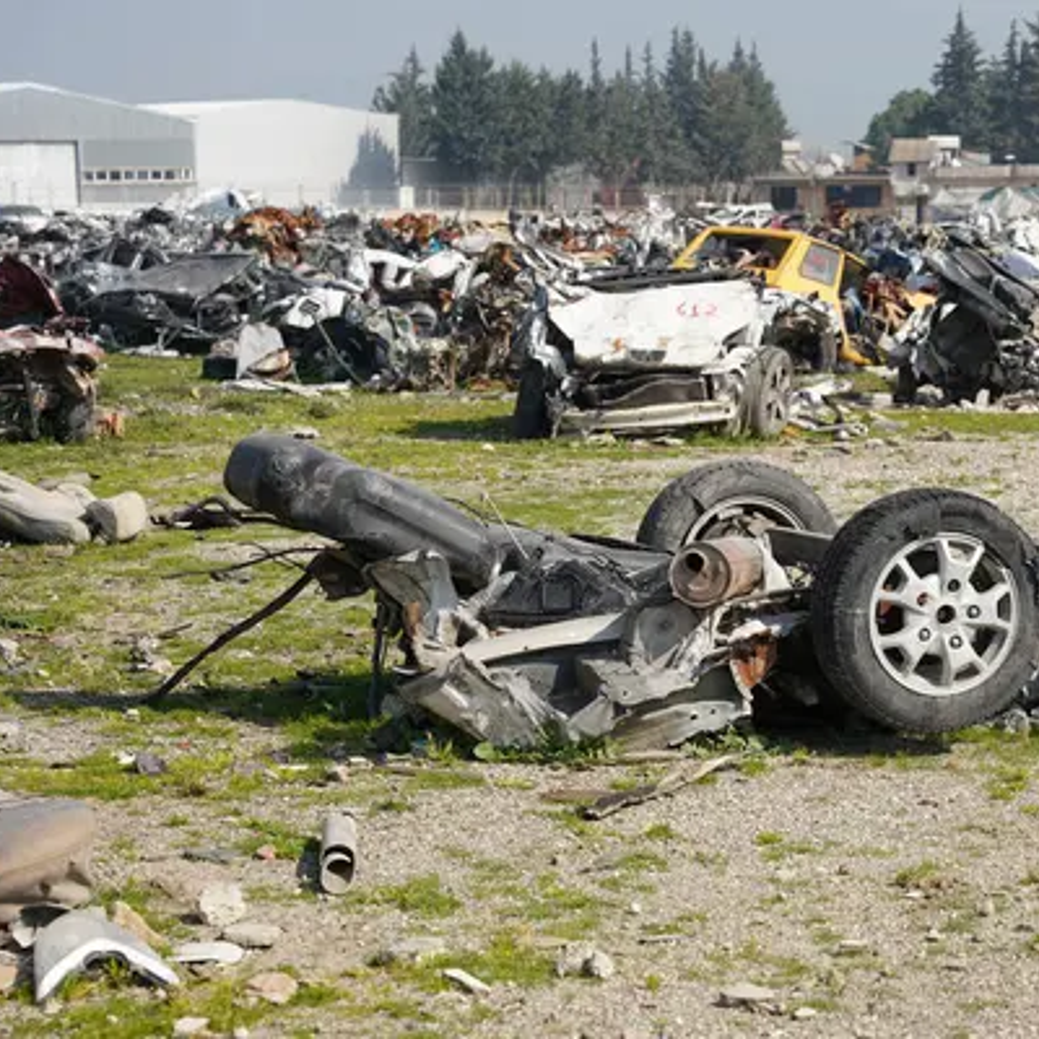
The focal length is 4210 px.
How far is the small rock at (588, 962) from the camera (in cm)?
1000.7
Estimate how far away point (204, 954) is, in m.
10.050
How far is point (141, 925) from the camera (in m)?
10.279
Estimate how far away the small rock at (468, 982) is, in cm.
979.9
